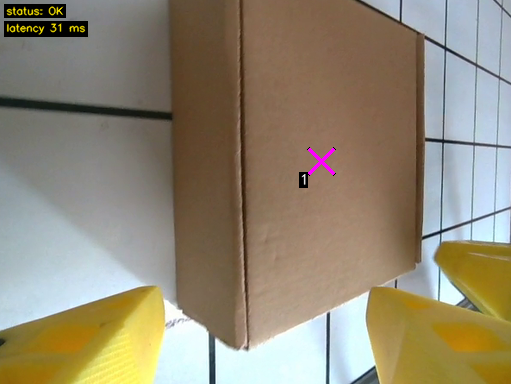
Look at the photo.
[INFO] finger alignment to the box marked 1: Right: 1.0 inches, up: 0.4 inches
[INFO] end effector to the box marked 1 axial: 2.9 inches
